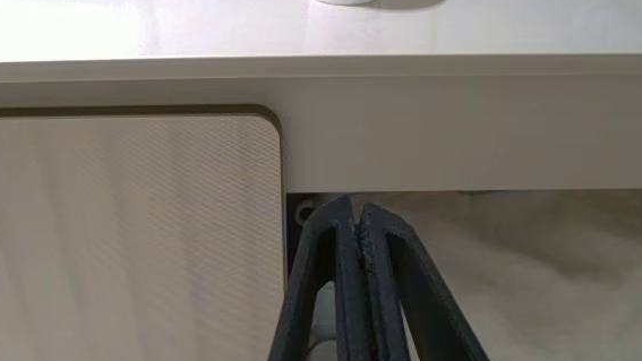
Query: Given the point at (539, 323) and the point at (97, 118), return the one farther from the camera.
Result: point at (539, 323)
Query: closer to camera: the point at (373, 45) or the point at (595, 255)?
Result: point at (373, 45)
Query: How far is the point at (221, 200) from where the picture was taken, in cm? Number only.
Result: 51.5
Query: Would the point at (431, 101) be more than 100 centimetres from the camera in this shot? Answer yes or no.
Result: no
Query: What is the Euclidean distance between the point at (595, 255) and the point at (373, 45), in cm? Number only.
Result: 42.0
